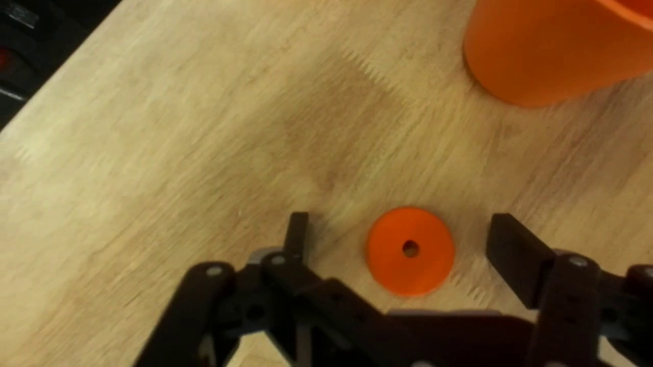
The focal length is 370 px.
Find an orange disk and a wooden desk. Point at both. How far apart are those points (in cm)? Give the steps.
Orange disk: at (390, 254), depth ≈ 15.5 cm
Wooden desk: at (178, 179), depth ≈ 16.9 cm
Offset across the image ≈ 9.9 cm
Depth offset = 16.9 - 15.5 = 1.4 cm
Distance = √(offset across the image² + depth offset²) = √(9.9² + 1.4²) = 10.0 cm
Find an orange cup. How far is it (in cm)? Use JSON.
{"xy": [554, 50], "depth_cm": 11.3}
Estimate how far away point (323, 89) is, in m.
0.173
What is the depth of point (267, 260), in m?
0.116
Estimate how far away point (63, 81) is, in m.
0.176
